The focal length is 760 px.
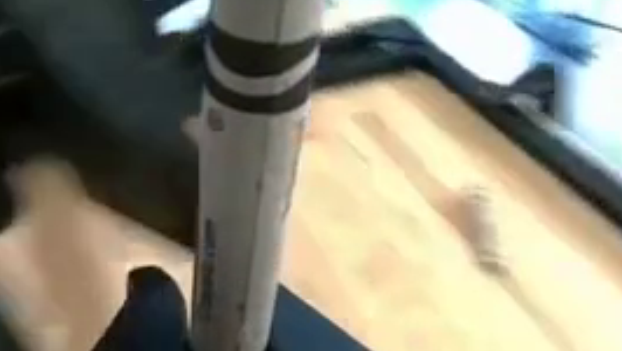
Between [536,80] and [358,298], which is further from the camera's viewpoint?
[536,80]

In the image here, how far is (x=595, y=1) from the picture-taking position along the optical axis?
10.052 feet

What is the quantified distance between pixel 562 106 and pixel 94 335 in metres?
0.424

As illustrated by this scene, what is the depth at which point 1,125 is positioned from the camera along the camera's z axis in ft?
0.465

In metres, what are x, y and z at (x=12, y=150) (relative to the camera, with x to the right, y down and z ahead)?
(-0.062, -0.005, 0.150)

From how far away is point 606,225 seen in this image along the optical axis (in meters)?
0.540

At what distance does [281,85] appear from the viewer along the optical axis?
0.062m

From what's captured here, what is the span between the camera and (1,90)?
5.25 inches

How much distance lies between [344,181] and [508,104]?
0.156m

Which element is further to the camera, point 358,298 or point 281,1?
point 358,298

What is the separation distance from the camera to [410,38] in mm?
750

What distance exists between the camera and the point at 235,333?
80 millimetres

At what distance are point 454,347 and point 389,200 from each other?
0.144 metres

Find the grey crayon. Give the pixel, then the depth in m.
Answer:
(239,200), 0.068 m

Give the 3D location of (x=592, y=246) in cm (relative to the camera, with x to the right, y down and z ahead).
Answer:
(17.3, 4.5, 52.2)

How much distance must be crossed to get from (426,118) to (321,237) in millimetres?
180

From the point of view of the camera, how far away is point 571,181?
22.65 inches
